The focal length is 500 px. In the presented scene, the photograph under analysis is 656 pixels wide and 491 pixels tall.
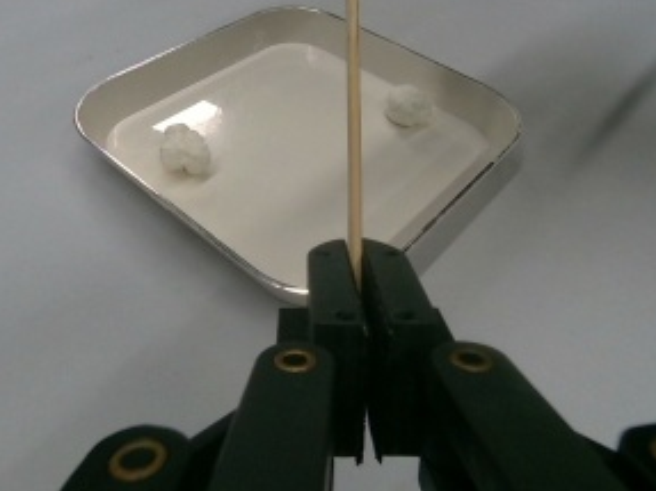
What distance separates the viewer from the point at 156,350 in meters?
0.150

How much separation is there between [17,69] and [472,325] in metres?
0.245

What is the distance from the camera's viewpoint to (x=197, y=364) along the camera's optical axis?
14.9cm

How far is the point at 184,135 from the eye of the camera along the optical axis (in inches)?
7.73

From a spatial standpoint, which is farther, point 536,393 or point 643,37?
point 643,37

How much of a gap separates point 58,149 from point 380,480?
181mm

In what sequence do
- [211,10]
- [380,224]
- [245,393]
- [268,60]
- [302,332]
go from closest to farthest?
[245,393] < [302,332] < [380,224] < [268,60] < [211,10]

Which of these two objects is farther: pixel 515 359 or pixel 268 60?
pixel 268 60

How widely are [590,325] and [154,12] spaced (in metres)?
0.280

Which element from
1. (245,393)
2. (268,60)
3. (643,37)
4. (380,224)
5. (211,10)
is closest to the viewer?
(245,393)

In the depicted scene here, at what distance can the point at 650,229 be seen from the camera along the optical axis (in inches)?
8.23

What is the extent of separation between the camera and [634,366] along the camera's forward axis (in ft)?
0.544

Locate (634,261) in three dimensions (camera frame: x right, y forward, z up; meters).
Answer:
(0.117, 0.196, -0.006)

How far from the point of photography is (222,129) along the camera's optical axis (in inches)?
8.68

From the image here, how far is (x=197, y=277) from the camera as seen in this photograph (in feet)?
0.558

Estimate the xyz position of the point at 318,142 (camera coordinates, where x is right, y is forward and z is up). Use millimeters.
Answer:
(-4, 221, 46)

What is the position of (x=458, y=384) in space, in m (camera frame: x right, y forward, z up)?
(0.017, 0.065, -0.018)

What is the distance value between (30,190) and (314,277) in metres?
0.153

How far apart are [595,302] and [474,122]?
0.328ft

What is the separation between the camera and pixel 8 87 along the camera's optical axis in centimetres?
22.9

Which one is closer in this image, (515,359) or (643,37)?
(515,359)

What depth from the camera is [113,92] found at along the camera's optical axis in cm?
20.9

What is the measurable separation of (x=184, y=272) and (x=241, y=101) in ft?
0.335
